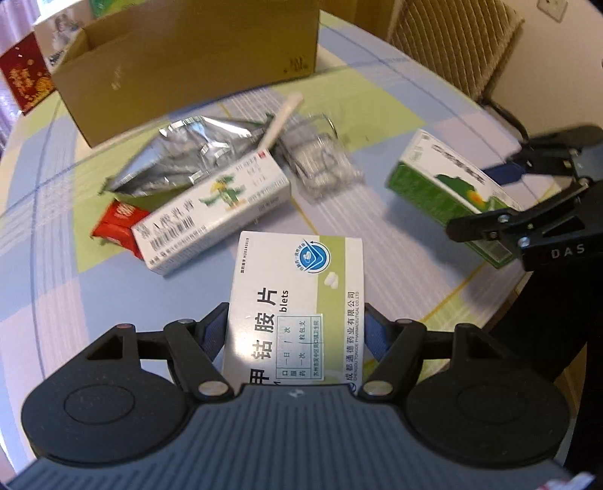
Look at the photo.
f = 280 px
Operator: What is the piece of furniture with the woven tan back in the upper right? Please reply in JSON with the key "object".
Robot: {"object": "chair"}
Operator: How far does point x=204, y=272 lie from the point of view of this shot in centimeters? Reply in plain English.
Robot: Its depth is about 21.3 centimeters.
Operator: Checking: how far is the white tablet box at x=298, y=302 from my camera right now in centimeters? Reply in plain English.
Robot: 13.8 centimeters or so.
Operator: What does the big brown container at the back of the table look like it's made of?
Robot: It looks like it's made of cardboard.
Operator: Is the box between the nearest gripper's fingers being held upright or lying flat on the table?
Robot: It is being held upright between the gripper's fingers.
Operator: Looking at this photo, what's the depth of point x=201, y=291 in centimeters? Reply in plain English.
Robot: 20.5 centimeters from the camera.
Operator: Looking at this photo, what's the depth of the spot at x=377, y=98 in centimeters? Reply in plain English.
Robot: 34.3 centimeters or so.
